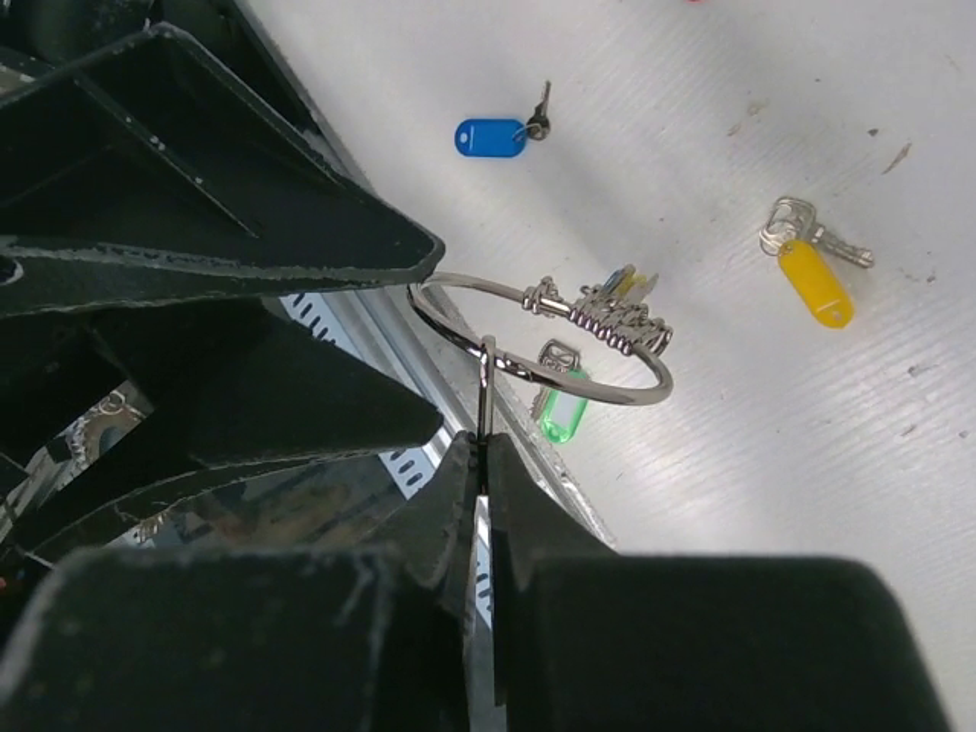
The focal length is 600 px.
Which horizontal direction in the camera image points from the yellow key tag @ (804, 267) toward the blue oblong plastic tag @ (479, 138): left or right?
left
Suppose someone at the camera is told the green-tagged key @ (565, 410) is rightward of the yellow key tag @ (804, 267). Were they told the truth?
no
